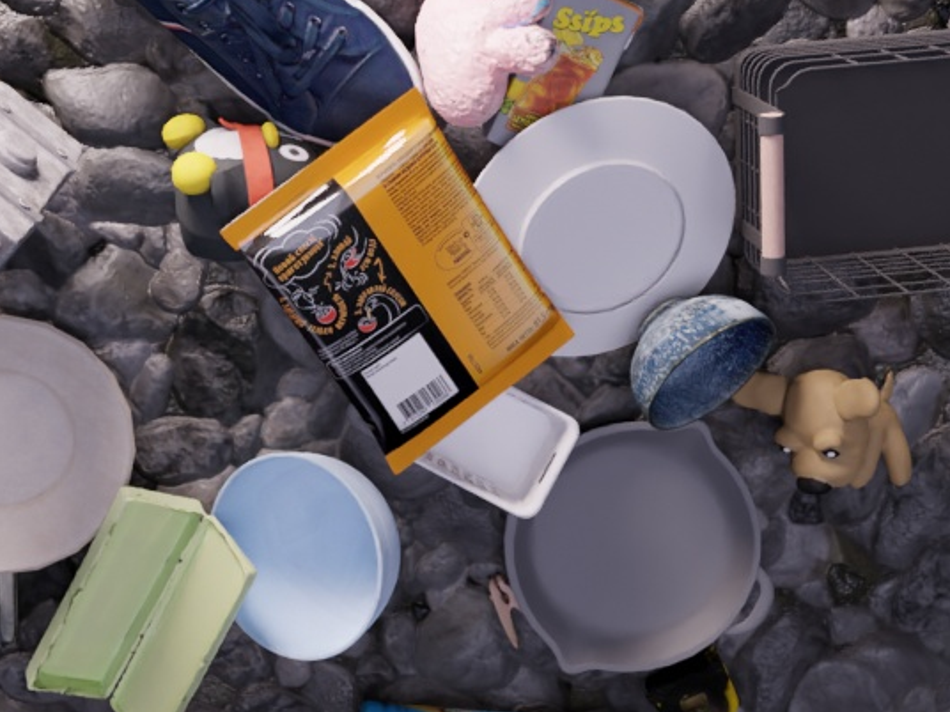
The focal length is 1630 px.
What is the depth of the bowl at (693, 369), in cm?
117.8
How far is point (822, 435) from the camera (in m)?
1.15
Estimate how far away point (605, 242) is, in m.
1.14
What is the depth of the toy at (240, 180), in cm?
111.2
